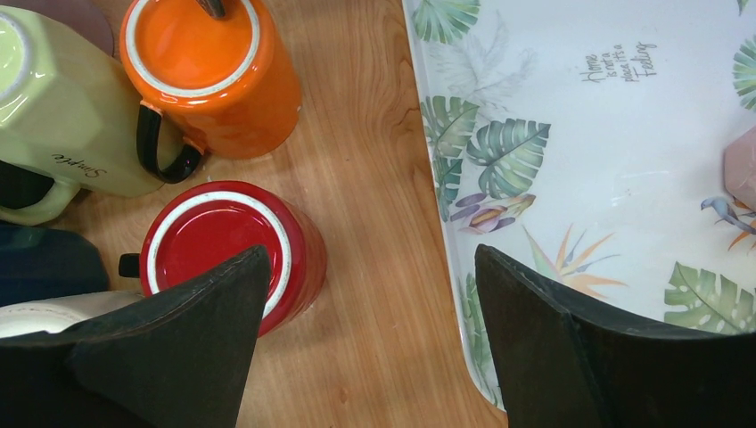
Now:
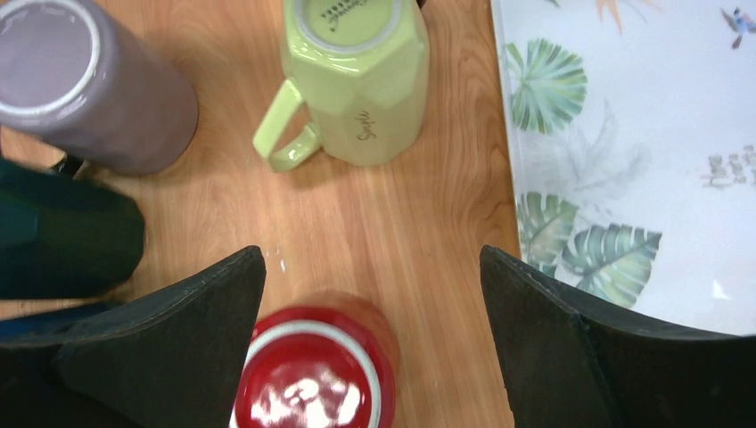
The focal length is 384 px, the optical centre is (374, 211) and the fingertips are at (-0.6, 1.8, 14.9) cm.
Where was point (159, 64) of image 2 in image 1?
out of view
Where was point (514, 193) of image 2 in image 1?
[419, 97]
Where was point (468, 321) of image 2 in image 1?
[387, 217]
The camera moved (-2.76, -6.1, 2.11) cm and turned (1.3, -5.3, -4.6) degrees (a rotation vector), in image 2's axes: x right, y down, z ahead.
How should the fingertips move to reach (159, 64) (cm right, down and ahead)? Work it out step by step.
Match in image 1: out of view, so can't triangulate
Estimated depth ≈ 24.3 cm
Right of the camera ≈ -13.8 cm
Down from the camera ≈ -9.4 cm
Offset = (right, down, depth) − fingertips = (-13.8, -9.4, 24.3) − (-0.6, 1.8, 14.9) = (-13.2, -11.2, 9.4) cm
If I closed now, would that point be between the fingertips? no
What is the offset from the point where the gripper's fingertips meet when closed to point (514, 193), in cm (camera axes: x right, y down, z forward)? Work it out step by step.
Match in image 1: (419, 97)
Lens distortion: small
Corrected for the turn = (419, 97) rotated by (-1.3, 5.3, 4.6) degrees = (464, 110)
Disparity in y = 110 − 193 = -83 px
Pixels from centre = 110 − 211 = -101 px
Depth = (focal length × move down − pixels from centre × move ahead) ÷ disparity = (384 × (-6.1) − (-101) × 2.11) ÷ (-83) = (-2342.4 − (-213.11)) ÷ (-83) = -2129.29 ÷ (-83) = 25.7 cm
Right of the camera = (x − centre x) × depth ÷ focal length = (514 − 374) × 25.7 ÷ 384 = 9.4 cm
Down from the camera = (y − centre y) × depth ÷ focal length = (193 − 211) × 25.7 ÷ 384 = -1.2 cm
Offset = (right, down, depth) − fingertips = (9.4, -1.2, 25.7) − (-0.6, 1.8, 14.9) = (10.0, -3.0, 10.8) cm
If I closed now, would that point be between the fingertips? no
